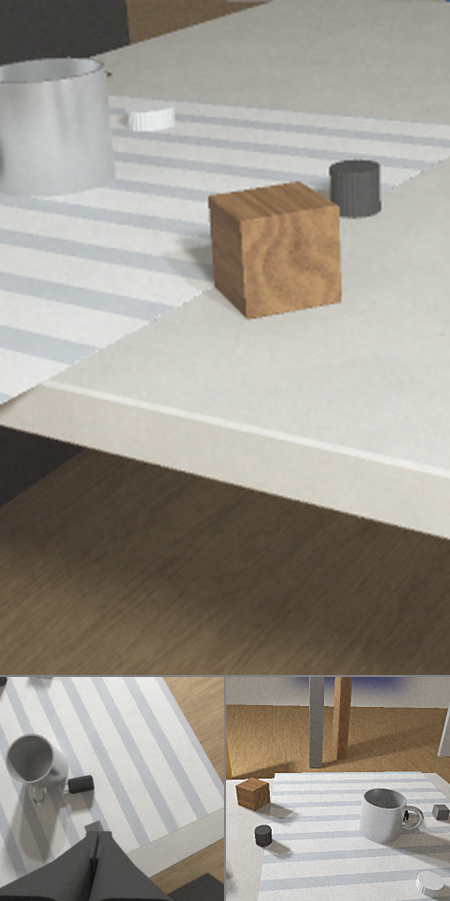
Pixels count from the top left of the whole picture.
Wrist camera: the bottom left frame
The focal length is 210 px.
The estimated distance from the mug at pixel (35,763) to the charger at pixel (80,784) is 10.8 centimetres.
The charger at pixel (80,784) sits 39.3 centimetres from the camera.
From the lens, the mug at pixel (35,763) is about 42.7 centimetres away.
